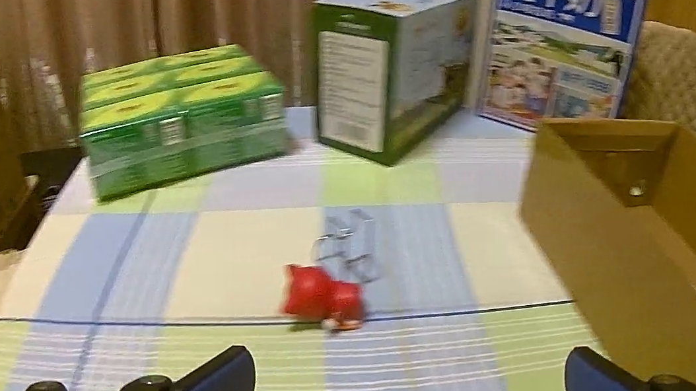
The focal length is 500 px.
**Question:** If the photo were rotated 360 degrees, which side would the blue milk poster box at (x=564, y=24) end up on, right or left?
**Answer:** right

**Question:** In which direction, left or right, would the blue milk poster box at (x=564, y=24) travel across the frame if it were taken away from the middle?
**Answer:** right

